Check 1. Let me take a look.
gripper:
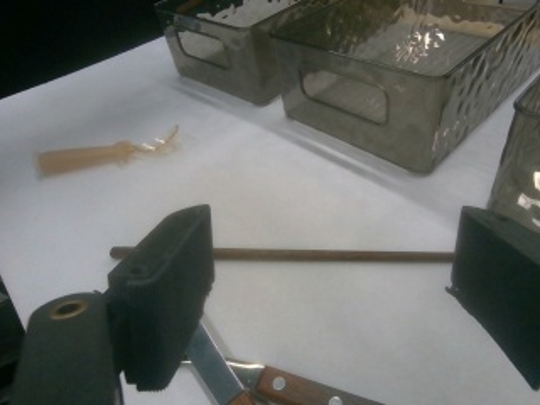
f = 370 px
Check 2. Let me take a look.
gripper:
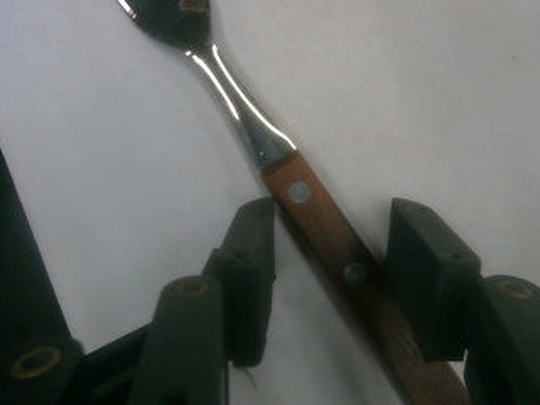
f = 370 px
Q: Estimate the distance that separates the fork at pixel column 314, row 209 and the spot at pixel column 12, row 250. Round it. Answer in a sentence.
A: Going straight from the fork at pixel column 314, row 209 to the spot at pixel column 12, row 250 covers 15 centimetres.
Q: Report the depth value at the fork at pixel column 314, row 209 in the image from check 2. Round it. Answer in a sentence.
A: The z-distance from the camera to the fork at pixel column 314, row 209 in the image from check 2 is 11 centimetres.
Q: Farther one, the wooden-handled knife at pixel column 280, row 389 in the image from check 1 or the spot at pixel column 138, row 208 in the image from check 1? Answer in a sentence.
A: Of the wooden-handled knife at pixel column 280, row 389 in the image from check 1 and the spot at pixel column 138, row 208 in the image from check 1, the one farther from the camera is the spot at pixel column 138, row 208 in the image from check 1.
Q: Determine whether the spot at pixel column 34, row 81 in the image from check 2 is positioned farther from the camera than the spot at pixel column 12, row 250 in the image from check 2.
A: Nope
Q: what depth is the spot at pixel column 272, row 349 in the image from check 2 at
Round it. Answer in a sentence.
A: The estimated depth of the spot at pixel column 272, row 349 in the image from check 2 from the camera is 11 centimetres.
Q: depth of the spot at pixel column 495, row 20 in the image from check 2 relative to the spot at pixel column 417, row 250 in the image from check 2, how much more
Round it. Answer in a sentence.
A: How much farther the spot at pixel column 495, row 20 in the image from check 2 is than the spot at pixel column 417, row 250 in the image from check 2 from the camera: 3 centimetres.
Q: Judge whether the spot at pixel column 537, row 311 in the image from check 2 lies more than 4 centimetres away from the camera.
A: Yep
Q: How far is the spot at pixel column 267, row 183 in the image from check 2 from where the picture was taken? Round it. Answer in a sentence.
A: The spot at pixel column 267, row 183 in the image from check 2 is at a depth of 11 centimetres.
